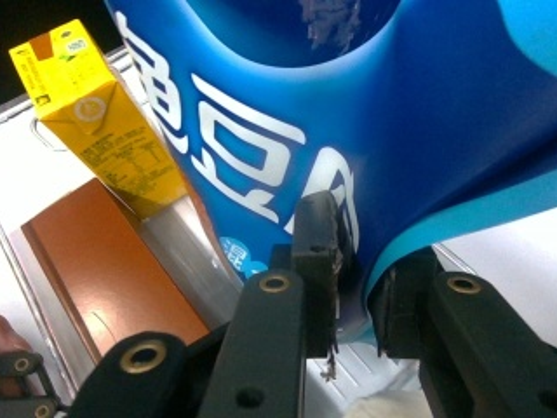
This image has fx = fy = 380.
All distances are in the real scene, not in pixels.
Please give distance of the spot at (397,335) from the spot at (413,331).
Looks like 0.4 cm.

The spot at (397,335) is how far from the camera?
8.0 cm, roughly.

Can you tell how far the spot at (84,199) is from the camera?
That's 22.5 cm.

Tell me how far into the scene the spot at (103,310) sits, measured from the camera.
I'd say 18.8 cm.

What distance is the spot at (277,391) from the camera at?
It's 5.0 cm away.

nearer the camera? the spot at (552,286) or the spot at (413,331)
the spot at (413,331)

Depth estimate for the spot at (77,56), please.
20.1 cm from the camera.

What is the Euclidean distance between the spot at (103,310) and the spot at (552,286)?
Somewhere around 25.0 cm.

